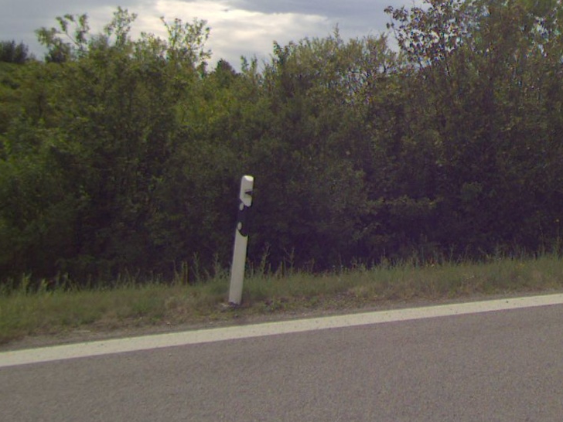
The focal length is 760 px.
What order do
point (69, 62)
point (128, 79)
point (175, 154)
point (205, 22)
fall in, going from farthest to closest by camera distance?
1. point (205, 22)
2. point (128, 79)
3. point (69, 62)
4. point (175, 154)

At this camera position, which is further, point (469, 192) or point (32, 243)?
point (469, 192)

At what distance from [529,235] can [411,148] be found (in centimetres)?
300

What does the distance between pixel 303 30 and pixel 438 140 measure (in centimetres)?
689

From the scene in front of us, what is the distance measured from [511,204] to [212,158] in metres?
5.42

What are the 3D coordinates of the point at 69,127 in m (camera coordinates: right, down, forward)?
(-3.19, -1.25, 12.22)

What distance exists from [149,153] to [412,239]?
4491 millimetres

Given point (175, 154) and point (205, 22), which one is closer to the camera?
point (175, 154)

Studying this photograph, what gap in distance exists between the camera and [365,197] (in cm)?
1118

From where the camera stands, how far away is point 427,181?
1356 centimetres

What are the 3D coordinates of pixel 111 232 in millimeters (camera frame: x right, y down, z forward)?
(-2516, 283, 12128)

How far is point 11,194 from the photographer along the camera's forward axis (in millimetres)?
11936

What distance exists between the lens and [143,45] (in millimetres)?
14592

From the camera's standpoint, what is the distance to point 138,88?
14167 millimetres

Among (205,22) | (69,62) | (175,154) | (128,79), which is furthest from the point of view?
(205,22)

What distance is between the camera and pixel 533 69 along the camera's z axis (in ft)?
44.6

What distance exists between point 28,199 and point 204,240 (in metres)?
2.62

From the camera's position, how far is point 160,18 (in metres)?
14.7

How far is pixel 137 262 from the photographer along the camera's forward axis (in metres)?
12.4

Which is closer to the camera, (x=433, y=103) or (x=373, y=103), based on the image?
(x=373, y=103)

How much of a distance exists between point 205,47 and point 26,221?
4.86 m

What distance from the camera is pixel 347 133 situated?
14.1 meters

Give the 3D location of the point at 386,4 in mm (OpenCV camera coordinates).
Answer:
(1870, -3566, 13314)
